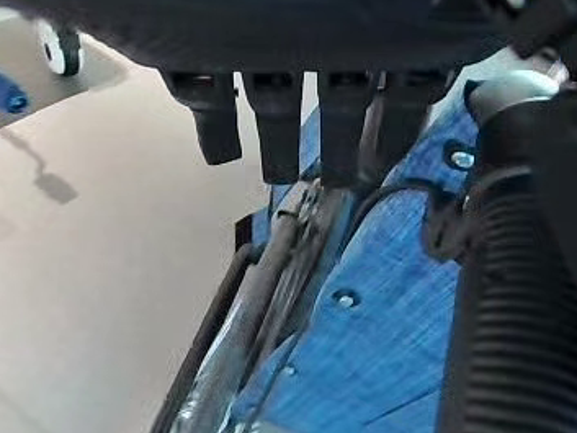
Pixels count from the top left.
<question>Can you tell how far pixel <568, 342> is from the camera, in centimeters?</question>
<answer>7.1 centimeters</answer>
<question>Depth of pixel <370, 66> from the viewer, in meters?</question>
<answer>0.084 meters</answer>
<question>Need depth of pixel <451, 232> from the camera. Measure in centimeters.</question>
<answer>16.2 centimeters</answer>
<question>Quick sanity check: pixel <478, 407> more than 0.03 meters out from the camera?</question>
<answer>Yes</answer>
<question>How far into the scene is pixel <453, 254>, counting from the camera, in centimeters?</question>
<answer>14.8 centimeters</answer>
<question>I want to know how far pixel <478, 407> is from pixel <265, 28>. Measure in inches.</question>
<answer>2.4 inches</answer>
